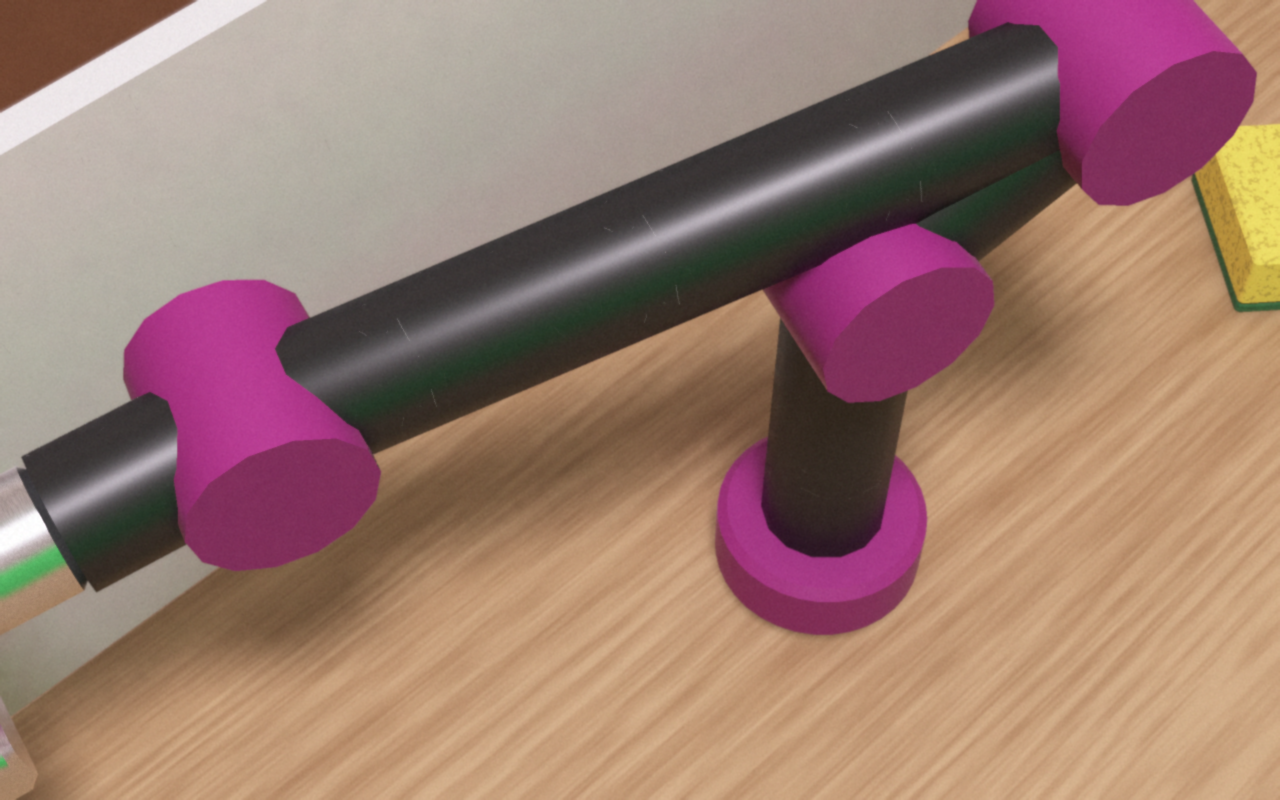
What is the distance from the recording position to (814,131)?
0.634m

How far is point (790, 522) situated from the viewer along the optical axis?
2.562 feet

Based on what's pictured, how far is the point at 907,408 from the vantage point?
0.882 m

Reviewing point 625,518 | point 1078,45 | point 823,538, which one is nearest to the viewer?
point 1078,45

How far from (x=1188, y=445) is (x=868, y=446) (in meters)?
0.212

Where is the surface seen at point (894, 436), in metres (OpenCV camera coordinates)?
(0.098, 0.014, 0.743)

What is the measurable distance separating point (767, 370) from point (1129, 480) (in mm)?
170

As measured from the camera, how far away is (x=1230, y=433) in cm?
87.5

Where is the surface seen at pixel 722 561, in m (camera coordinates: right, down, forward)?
(0.035, 0.068, 0.817)

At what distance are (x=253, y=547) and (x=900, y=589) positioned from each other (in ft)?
0.945

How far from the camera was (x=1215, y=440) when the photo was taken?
0.872 m

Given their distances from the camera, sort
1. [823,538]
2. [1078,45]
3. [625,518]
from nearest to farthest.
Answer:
[1078,45] → [823,538] → [625,518]

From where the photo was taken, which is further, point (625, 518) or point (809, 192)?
point (625, 518)

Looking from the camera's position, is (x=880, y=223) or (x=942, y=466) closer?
(x=880, y=223)

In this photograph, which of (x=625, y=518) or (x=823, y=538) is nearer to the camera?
(x=823, y=538)

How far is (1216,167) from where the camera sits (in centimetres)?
92.9

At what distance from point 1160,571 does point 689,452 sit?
0.211 m

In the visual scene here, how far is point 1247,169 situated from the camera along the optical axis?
36.22 inches

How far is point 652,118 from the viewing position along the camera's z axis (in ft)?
3.664

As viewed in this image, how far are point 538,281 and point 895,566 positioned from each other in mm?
238

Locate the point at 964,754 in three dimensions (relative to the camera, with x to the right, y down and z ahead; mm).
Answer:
(131, 143, 780)

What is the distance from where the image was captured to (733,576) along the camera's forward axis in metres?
0.809

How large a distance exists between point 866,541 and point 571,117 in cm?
36.2
